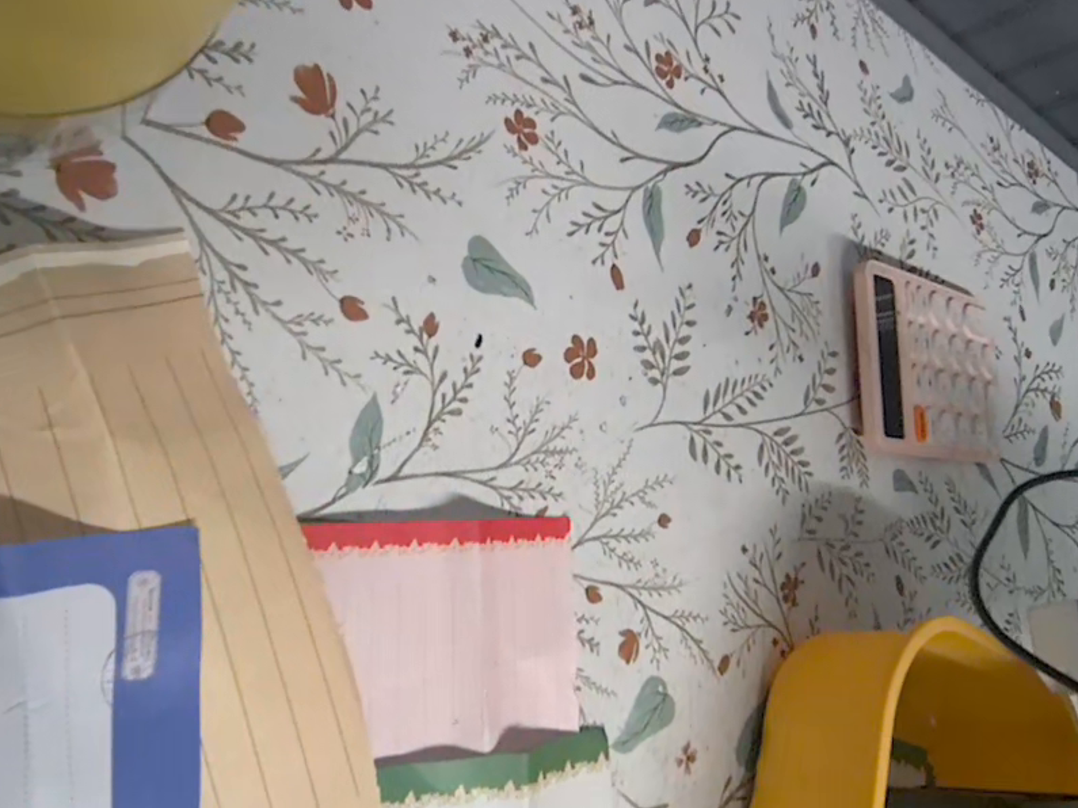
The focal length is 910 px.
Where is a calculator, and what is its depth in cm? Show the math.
Pixel: (921, 343)
Opposite edges: (925, 275), (927, 458)
Span in the image = √((927 − 925)² + (458 − 275)²) = 183 px
Real span ≈ 8.9 cm
Depth = focal length × real span / span in the image = 910 × 8.9 / 183 = 44.3 cm
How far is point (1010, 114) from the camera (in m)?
0.595
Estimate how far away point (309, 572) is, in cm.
25.4
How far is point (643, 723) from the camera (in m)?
0.332
